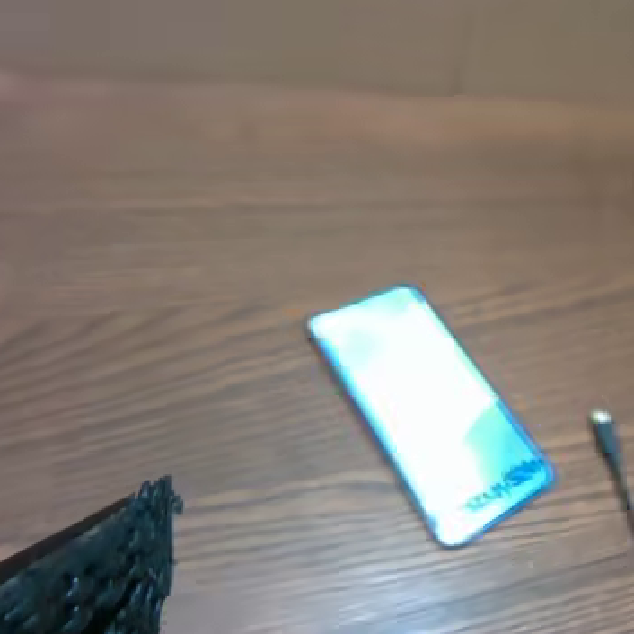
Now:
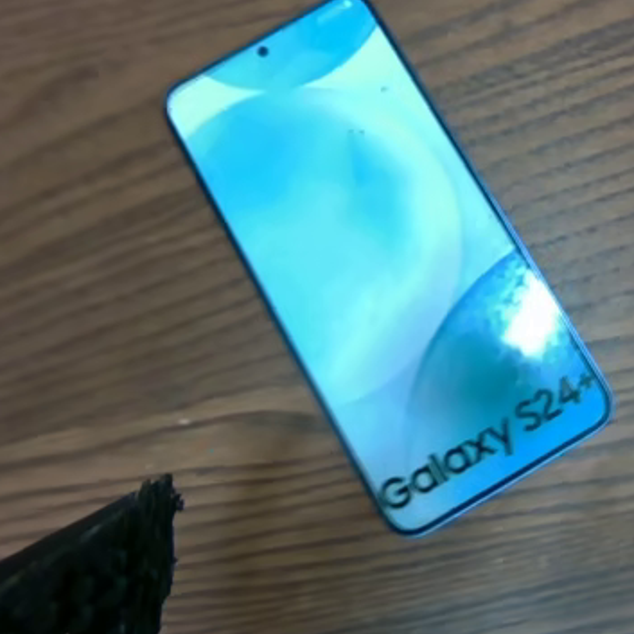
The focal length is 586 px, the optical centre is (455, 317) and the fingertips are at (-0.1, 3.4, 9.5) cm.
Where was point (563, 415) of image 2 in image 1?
[531, 479]
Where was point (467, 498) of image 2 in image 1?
[484, 524]
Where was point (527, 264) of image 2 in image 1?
[502, 408]
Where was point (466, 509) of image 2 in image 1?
[483, 531]
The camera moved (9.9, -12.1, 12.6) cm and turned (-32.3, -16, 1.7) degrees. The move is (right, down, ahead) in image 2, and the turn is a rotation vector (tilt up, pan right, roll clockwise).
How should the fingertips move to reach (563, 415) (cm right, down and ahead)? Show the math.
In image 1: (531, 479)
Lens distortion: small
With the camera's turn undone = (531, 479) rotated by (32.3, 16, -1.7) degrees = (714, 131)
Disparity in y = 131 - 415 = -284 px
Pixels from centre = 131 - 317 = -186 px
Depth = (focal length * move down - pixels from centre * move ahead) / disparity = (586 * (-12.1) - (-186) * 12.6) / (-284) = (-7090.6 - (-2343.6)) / (-284) = -4747 / (-284) = 16.7 cm
Right of the camera = (x - centre x) * depth / focal length = (563 - 455) * 16.7 / 586 = 3.1 cm
Down from the camera = (y - centre y) * depth / focal length = (415 - 317) * 16.7 / 586 = 2.8 cm
Offset = (right, down, depth) - fingertips = (3.1, 2.8, 16.7) - (-0.1, 3.4, 9.5) = (3.2, -0.6, 7.2) cm
Would the fingertips close on that exact spot? no
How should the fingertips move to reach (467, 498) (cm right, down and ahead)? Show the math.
In image 1: (484, 524)
Lens distortion: small
With the camera's turn undone = (484, 524) rotated by (32.3, 16, -1.7) degrees = (657, 179)
Disparity in y = 179 - 498 = -319 px
Pixels from centre = 179 - 317 = -138 px
Depth = (focal length * move down - pixels from centre * move ahead) / disparity = (586 * (-12.1) - (-138) * 12.6) / (-319) = (-7090.6 - (-1738.8)) / (-319) = -5351.8 / (-319) = 16.8 cm
Right of the camera = (x - centre x) * depth / focal length = (467 - 455) * 16.8 / 586 = 0.3 cm
Down from the camera = (y - centre y) * depth / focal length = (498 - 317) * 16.8 / 586 = 5.2 cm
Offset = (right, down, depth) - fingertips = (0.3, 5.2, 16.8) - (-0.1, 3.4, 9.5) = (0.4, 1.8, 7.3) cm
Would the fingertips close on that exact spot? no
